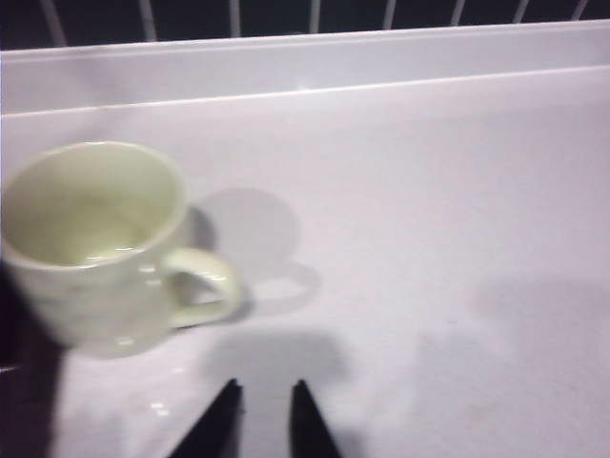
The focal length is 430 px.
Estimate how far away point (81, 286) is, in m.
0.195
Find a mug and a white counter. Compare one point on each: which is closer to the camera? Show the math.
Mug: pixel (94, 246), depth: about 28.6 cm
White counter: pixel (447, 218), depth: about 34.9 cm
Comparison: 28.6 < 34.9
Answer: mug
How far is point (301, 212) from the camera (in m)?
0.345
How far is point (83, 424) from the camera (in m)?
0.229
